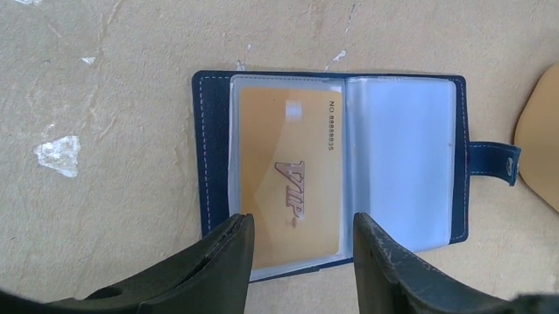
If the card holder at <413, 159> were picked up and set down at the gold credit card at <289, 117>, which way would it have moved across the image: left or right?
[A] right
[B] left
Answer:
B
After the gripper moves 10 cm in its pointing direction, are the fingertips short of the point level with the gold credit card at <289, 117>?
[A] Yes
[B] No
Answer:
B
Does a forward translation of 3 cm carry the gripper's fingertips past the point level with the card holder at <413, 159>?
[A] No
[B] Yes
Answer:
A
